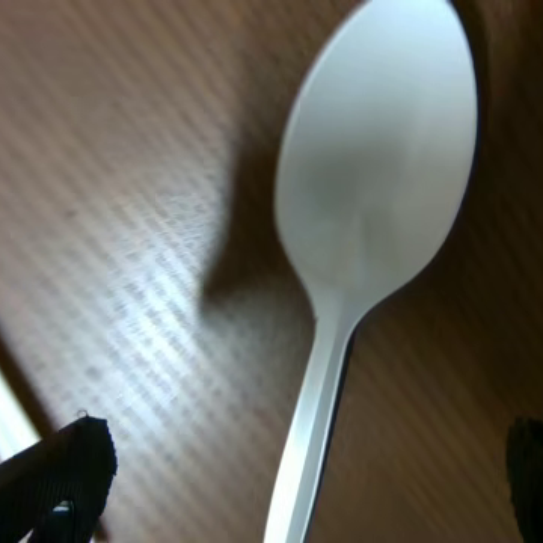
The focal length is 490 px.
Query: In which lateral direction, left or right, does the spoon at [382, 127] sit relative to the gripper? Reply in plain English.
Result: Relative to the end effector, the spoon at [382, 127] falls on the right.
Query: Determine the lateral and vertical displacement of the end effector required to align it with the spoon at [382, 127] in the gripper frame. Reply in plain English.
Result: The sideways and vertical offset from the gripper's axis to the spoon at [382, 127] is 17 millimetres right and 54 millimetres up.
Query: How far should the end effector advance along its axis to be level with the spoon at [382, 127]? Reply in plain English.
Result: The fingertips would come level with the spoon at [382, 127] after a forward move of 35 millimetres.
